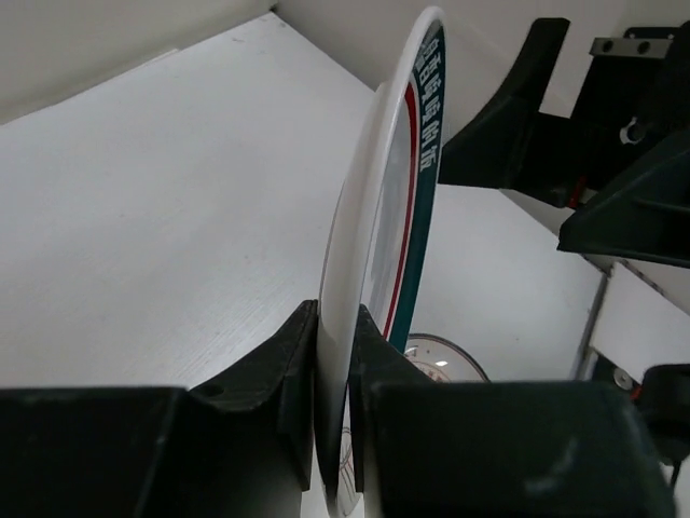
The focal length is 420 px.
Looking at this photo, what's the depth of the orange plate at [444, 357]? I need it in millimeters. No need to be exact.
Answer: 489 mm or so.
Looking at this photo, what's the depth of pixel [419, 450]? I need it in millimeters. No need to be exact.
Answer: 31 mm or so.
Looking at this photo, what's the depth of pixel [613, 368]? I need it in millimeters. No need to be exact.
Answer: 578 mm or so.
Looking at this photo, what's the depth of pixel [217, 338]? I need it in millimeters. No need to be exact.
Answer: 423 mm or so.
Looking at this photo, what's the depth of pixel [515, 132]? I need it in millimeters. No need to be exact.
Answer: 255 mm or so.
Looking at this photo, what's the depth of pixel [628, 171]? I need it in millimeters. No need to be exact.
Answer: 171 mm or so.
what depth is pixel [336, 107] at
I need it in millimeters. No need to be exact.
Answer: It's roughly 644 mm from the lens.
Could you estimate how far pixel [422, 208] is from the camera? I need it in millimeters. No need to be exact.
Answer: The depth is 235 mm.
